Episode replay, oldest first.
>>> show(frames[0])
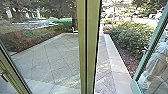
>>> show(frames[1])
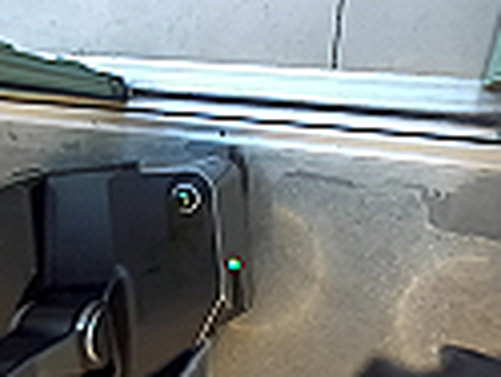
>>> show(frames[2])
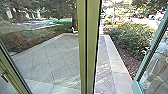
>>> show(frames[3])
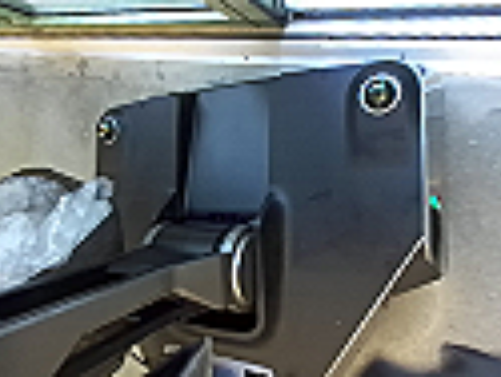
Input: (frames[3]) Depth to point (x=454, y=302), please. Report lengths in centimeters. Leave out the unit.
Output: 68.2
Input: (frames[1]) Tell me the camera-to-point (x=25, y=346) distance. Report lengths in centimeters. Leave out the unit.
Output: 60.1
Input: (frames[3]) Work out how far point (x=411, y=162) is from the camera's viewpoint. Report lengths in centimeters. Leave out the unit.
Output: 46.1
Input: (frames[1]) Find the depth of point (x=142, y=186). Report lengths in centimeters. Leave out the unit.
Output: 71.5
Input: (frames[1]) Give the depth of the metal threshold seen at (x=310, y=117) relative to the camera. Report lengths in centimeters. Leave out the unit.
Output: 88.6
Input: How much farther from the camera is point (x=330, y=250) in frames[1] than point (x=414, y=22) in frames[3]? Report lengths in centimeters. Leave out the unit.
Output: 20.5
